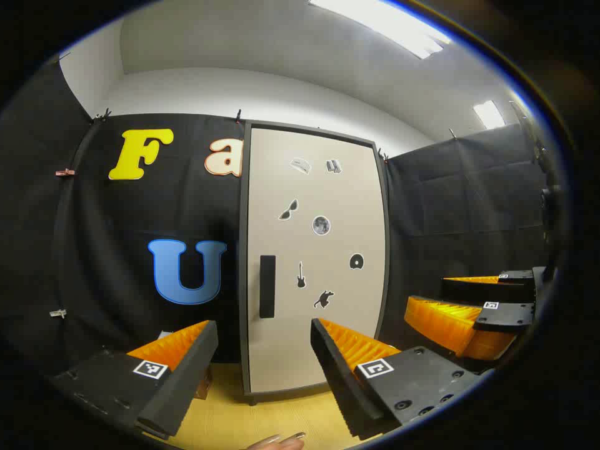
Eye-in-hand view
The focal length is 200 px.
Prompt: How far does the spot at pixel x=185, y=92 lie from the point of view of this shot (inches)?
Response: Estimated at 33.7 in.

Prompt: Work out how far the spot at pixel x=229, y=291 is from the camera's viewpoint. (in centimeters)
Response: 78.0 cm from the camera.

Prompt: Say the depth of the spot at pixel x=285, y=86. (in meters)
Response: The spot at pixel x=285, y=86 sits about 1.200 m away.

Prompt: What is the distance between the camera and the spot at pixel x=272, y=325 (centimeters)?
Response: 38.7 cm, roughly.

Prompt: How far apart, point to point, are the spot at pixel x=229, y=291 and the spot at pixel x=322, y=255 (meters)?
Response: I get 0.549 m.

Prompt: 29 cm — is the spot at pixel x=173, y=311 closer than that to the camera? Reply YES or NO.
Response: NO.

